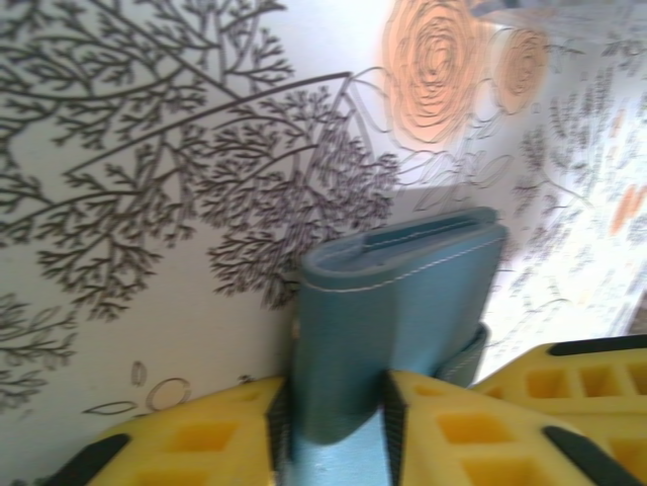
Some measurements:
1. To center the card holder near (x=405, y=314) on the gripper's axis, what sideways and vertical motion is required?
1.5 centimeters to the right, 2.1 centimeters up
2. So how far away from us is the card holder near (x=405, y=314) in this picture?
8.5 centimeters
